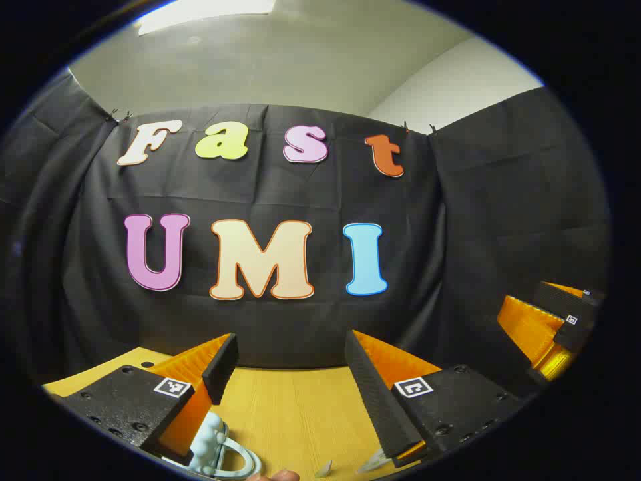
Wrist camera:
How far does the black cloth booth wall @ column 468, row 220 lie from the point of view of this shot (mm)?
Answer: Depth: 723 mm.
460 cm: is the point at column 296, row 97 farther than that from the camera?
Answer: No
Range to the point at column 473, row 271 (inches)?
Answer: Close to 26.3 in.
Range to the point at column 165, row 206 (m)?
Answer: It's about 0.566 m away.
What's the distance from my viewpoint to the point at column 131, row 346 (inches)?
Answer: Close to 18.8 in.
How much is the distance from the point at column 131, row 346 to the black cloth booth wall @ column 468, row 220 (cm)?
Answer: Roughly 145.9 cm in a straight line.
